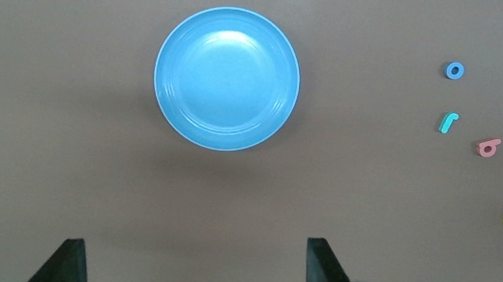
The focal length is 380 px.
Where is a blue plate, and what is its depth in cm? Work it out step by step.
Position in the image: (227, 78)
Opposite edges: (154, 79), (299, 79)
Apparent size = 299 - 154 = 145 px
Actual size ~ 19.7 cm
Distance from the camera = focal length * actual size / apparent size = 380 * 19.7 / 145 = 51.6 cm
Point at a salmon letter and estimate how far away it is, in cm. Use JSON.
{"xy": [489, 148], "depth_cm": 55.5}
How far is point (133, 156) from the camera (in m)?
0.556
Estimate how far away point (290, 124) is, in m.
0.547
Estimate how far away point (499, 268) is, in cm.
59.6
